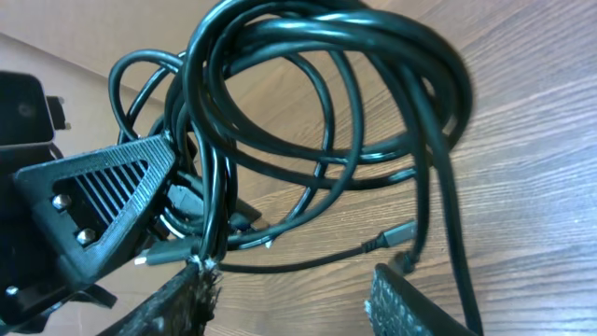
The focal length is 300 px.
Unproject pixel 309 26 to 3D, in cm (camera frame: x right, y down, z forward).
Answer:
(0.4, -3.8, 8.1)

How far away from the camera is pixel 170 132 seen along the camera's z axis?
5.58 inches

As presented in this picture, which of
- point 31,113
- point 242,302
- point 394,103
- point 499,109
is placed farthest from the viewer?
point 242,302

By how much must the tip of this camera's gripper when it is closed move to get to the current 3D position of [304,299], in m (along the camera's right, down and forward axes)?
(0.015, 0.191, 0.418)

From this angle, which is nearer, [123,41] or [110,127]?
[123,41]

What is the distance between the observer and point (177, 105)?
125 mm

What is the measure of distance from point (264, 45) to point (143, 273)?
1006 mm

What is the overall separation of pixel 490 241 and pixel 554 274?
5.9cm

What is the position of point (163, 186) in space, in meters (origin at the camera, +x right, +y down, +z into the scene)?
(-0.064, 0.010, 0.147)

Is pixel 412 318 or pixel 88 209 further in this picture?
pixel 88 209

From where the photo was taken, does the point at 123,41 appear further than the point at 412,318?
Yes

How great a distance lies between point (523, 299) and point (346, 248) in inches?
9.13

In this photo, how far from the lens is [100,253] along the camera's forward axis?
0.145 meters

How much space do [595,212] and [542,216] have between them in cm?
3.8

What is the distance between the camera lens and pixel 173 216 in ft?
0.503

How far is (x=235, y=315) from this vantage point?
656mm

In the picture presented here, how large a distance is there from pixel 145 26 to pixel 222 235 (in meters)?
0.804

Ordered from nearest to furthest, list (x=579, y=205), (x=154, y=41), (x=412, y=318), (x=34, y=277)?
(x=412, y=318)
(x=34, y=277)
(x=579, y=205)
(x=154, y=41)

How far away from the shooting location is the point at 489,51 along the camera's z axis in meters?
0.386

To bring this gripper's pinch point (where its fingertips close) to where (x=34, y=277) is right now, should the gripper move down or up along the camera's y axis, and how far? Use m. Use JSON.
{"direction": "down", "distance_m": 0.019}

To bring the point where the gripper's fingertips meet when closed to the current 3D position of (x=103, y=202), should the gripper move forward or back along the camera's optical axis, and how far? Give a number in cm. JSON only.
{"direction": "forward", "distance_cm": 5.4}

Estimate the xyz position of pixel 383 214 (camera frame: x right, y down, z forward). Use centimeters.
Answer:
(12.8, 6.9, 43.9)

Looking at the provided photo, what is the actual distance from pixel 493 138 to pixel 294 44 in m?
0.354

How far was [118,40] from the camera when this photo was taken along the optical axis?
2.611 ft

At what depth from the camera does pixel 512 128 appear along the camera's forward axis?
0.340 metres

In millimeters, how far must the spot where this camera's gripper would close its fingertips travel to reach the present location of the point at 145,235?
100

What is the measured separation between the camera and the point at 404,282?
0.078m
